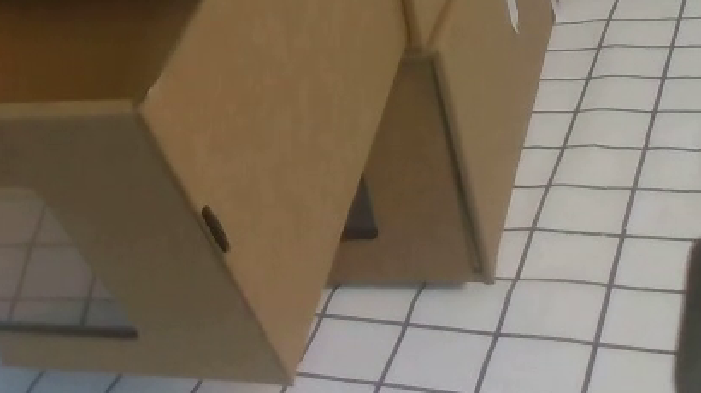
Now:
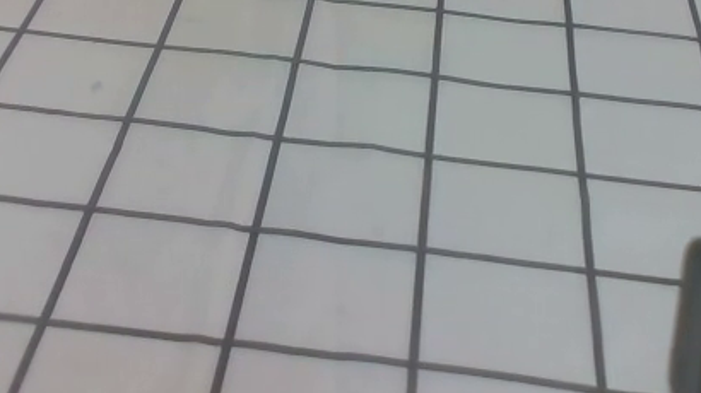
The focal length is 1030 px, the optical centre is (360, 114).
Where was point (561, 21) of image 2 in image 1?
out of view
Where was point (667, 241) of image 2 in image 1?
out of view
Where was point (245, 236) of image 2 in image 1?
out of view
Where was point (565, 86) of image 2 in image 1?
out of view
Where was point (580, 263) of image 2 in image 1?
out of view
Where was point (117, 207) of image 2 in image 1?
out of view
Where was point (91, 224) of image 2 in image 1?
out of view
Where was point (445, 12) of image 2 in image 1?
out of view
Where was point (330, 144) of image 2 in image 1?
out of view
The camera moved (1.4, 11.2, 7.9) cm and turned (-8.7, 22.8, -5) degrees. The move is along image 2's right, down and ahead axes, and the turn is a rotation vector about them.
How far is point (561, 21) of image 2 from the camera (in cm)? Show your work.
In image 1: out of view, so can't triangulate
Depth: about 37.6 cm
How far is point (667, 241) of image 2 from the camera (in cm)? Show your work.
In image 1: out of view, so can't triangulate
Depth: about 29.7 cm
